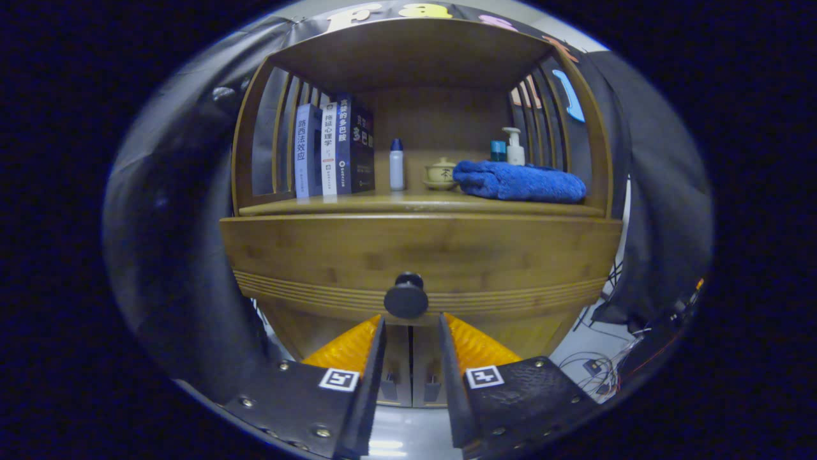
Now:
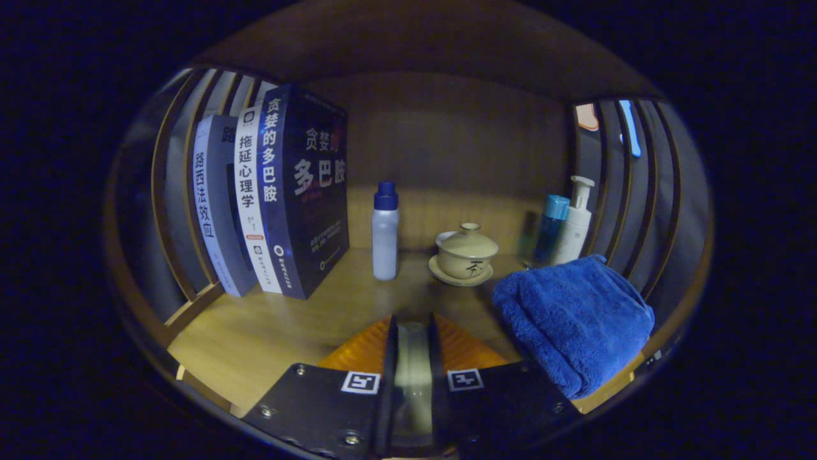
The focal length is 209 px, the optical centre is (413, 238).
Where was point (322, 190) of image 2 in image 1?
[363, 145]
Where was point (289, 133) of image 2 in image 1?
[352, 114]
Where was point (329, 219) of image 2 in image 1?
[366, 161]
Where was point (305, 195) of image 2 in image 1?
[357, 143]
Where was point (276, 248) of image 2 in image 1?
[340, 162]
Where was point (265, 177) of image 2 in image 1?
[340, 131]
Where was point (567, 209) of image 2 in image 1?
[505, 147]
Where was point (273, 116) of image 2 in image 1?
[344, 107]
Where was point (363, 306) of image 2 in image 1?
[384, 192]
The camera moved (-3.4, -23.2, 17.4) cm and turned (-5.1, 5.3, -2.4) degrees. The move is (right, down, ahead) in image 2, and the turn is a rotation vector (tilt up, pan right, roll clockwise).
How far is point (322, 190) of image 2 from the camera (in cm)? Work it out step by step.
In image 1: (363, 145)
Lens distortion: too large to triangulate
Estimated depth ≈ 23.8 cm
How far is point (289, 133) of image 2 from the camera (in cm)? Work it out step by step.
In image 1: (352, 114)
Lens distortion: too large to triangulate
Estimated depth ≈ 14.9 cm
